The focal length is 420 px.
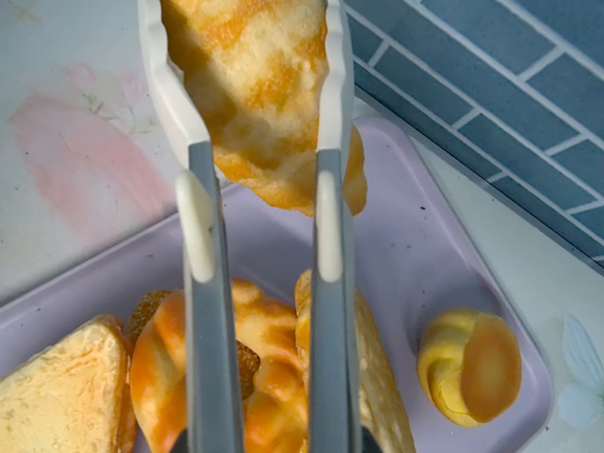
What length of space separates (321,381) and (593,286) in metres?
0.422

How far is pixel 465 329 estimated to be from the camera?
300mm

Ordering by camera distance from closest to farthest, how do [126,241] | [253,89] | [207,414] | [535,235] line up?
[207,414] → [253,89] → [126,241] → [535,235]

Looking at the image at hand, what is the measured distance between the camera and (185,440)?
0.082 metres

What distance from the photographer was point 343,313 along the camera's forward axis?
8.1 cm

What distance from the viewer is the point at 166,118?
11.4 cm

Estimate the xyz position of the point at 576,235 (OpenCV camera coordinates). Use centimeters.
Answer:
(24.4, 0.7, 40.0)

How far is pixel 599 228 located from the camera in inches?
15.00

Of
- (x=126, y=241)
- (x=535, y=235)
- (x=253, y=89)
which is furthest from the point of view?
(x=535, y=235)

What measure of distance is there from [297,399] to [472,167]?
0.266 metres

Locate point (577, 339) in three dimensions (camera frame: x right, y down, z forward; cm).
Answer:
(23.8, 9.1, 39.2)

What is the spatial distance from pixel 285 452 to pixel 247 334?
59mm

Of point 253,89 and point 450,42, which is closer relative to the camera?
point 253,89

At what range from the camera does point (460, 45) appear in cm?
30.3

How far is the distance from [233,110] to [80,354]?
0.161m

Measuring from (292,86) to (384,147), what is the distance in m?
0.246

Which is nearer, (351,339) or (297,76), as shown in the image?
(351,339)

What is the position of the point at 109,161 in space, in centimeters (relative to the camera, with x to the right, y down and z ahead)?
(-14.6, -4.5, 30.7)

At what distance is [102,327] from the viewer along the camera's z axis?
217mm

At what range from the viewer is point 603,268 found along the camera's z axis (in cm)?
42.1

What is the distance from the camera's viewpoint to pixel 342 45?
0.425 ft

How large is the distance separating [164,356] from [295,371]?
7.2 cm

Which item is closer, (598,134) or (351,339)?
(351,339)
